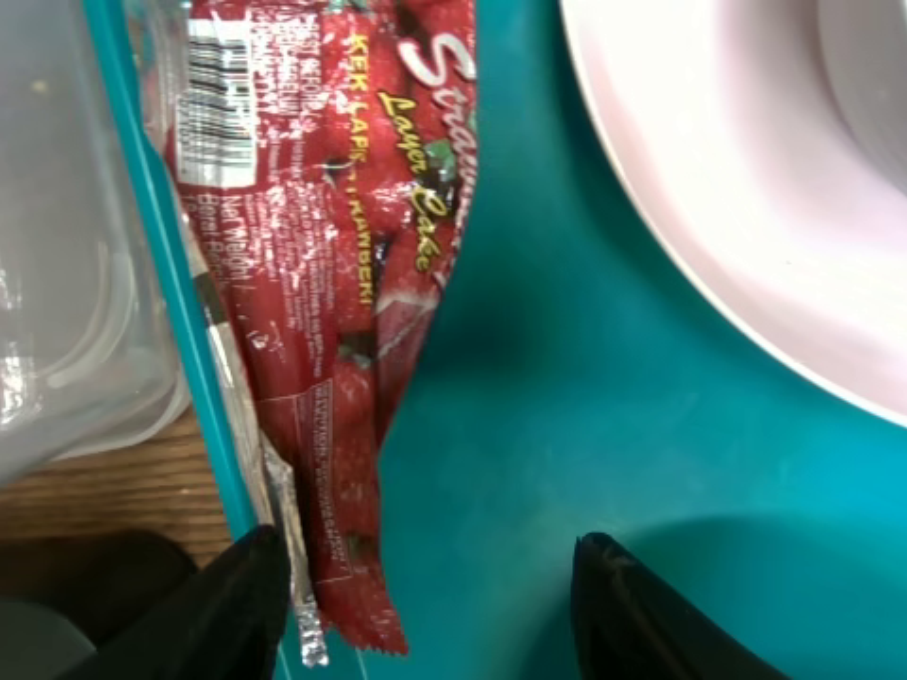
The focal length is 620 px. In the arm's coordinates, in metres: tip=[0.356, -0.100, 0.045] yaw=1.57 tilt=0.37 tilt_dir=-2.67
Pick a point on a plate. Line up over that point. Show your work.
Plate: at (877, 301)
Going straight down, the gripper lands at: (464, 461)
Offset right in the image ~ 0.080 m
Offset up in the image ~ 0.039 m
Image right, in the arm's axes = (cos(yaw), sin(yaw)) = (cos(1.57), sin(1.57)) = (0.001, 1.000)
Image up, in the arm's axes = (-sin(yaw), cos(yaw)) = (-1.000, 0.001)
Move = offset right * image right + offset up * image up = 0.080 * (0.001, 1.000) + 0.039 * (-1.000, 0.001) = (-0.039, 0.080) m
New position = tip + move = (0.356, -0.100) + (-0.039, 0.080) = (0.317, -0.020) m
Distance to move = sqrt((-0.039)**2 + 0.080**2) = 0.089 m
Lined up before the move (within 0.02 m)? 0.089 >= 0.02, so no
